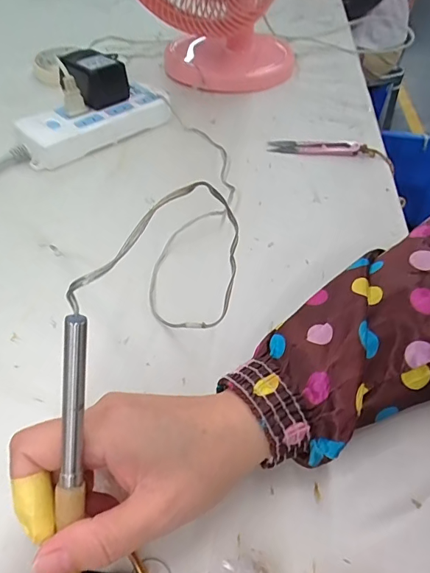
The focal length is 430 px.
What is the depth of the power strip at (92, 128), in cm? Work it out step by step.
Edge pixels: (26, 148), (162, 94)
Physical size ≈ 17.1 cm
Apparent size = √((162 − 26)² + (148 − 94)²) = 146 px
Distance from the camera = focal length × physical size / apparent size = 430 × 17.1 / 146 = 50.4 cm
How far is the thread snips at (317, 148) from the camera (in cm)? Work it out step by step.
Edge pixels: (267, 147), (365, 149)
Physical size ≈ 11.3 cm
Apparent size = √((365 − 267)² + (149 − 147)²) = 98 px
Distance from the camera = focal length × physical size / apparent size = 430 × 11.3 / 98 = 49.6 cm
